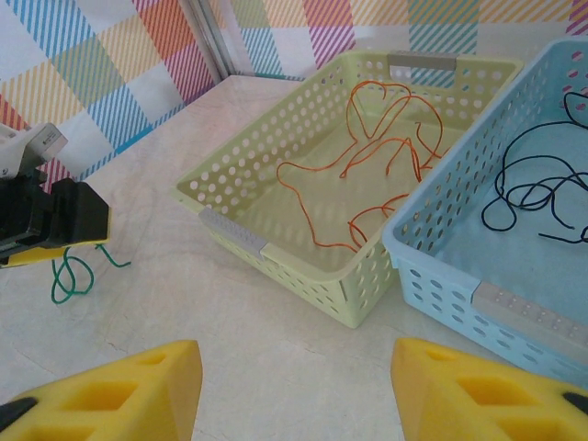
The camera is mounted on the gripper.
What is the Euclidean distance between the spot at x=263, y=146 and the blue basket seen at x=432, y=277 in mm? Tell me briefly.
Around 257 millimetres.
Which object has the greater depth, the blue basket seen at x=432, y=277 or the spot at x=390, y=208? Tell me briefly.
My answer is the spot at x=390, y=208.
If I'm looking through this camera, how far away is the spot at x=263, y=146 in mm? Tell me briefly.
Somewhere near 405 millimetres.
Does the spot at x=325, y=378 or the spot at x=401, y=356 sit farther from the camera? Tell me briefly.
My answer is the spot at x=325, y=378.
